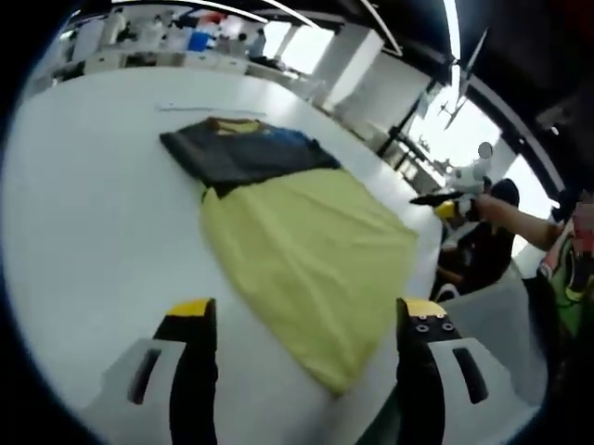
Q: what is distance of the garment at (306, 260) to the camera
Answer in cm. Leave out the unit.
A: 20.4
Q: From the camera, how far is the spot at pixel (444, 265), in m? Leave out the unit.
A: 0.935
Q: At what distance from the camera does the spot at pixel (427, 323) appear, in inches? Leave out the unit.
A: 2.9
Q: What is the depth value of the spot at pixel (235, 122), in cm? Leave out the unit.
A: 33.7
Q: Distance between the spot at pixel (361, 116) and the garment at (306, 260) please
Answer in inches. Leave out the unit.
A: 189.3
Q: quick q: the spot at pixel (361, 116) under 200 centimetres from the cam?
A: No.
